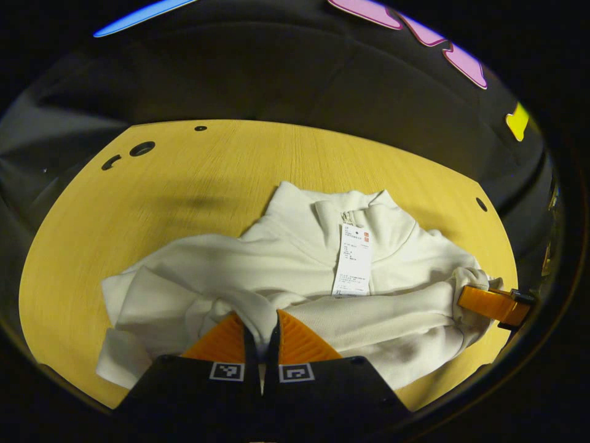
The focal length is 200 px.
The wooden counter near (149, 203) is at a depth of 8 inches.
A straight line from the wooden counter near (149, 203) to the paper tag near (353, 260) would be 11 inches long.
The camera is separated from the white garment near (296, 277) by 7 inches.
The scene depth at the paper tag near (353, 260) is 8 inches.
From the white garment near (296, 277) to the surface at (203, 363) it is 5 inches.
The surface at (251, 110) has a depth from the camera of 13 inches.
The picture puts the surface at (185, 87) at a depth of 10 inches.
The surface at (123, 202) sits 8 inches from the camera.
